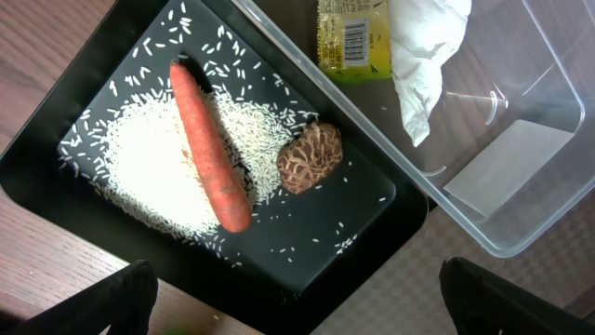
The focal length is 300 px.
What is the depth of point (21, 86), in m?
0.210
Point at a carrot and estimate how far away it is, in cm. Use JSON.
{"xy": [224, 189], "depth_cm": 22.9}
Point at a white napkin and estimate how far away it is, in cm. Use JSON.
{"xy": [429, 21], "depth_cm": 21.8}
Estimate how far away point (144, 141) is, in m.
0.233
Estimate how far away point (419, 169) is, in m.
0.289
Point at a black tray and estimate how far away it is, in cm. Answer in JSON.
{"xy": [280, 294], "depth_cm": 30.9}
